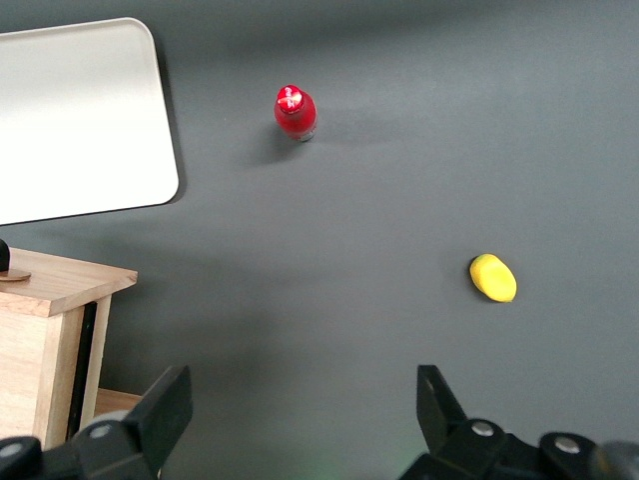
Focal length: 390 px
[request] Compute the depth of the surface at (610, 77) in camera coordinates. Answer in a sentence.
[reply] Its depth is about 59.3 centimetres.
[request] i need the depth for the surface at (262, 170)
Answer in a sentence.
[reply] That's 60.1 centimetres.
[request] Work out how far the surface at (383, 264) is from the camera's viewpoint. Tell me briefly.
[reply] Depth: 62.5 centimetres.
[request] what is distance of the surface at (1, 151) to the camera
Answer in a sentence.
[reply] It's about 58.8 centimetres away.
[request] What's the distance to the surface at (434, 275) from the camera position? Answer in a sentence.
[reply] I'd estimate 62.9 centimetres.
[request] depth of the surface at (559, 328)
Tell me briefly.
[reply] 64.6 centimetres.
